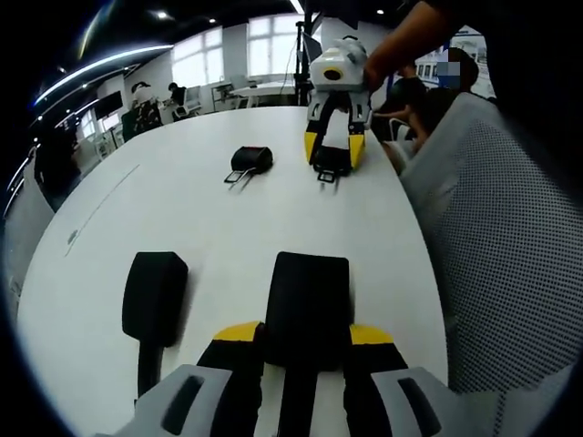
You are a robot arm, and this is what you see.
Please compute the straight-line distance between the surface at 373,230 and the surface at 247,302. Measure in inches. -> 5.5 inches
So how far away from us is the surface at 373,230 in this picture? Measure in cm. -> 18.9 centimeters
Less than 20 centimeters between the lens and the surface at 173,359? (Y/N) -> Y
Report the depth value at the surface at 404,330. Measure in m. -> 0.121 meters
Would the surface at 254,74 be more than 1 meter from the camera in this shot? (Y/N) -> Y
